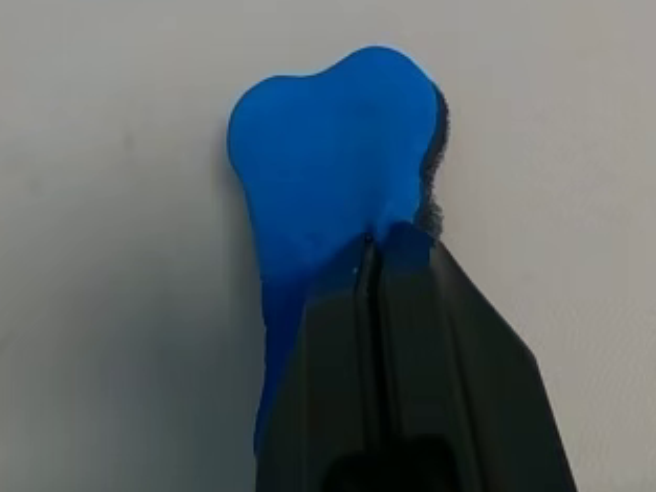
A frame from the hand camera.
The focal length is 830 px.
Q: How far does the camera sit from the small bright blue eraser block seen at <332, 153>? [inches]
A: 5.3 in
Q: Determine whether pixel <195, 292> is positioned at a distance of less than 10 in from the camera. Answer yes or no.
A: yes
Q: What distance is there between pixel <573, 93> and the small bright blue eraser block seen at <332, 153>? [inches]
A: 1.8 in
